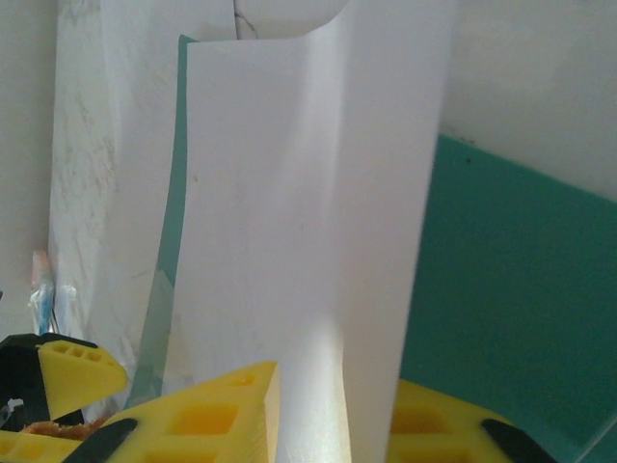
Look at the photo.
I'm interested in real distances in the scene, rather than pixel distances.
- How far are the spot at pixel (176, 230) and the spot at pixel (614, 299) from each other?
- 22.1 cm
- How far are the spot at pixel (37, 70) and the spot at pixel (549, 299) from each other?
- 71.0 cm
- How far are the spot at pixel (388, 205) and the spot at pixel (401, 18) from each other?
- 5.5 cm
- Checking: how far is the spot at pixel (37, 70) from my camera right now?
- 56.1 cm
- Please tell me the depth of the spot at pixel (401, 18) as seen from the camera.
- 11.2 cm
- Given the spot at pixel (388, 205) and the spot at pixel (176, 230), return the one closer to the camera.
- The spot at pixel (388, 205)
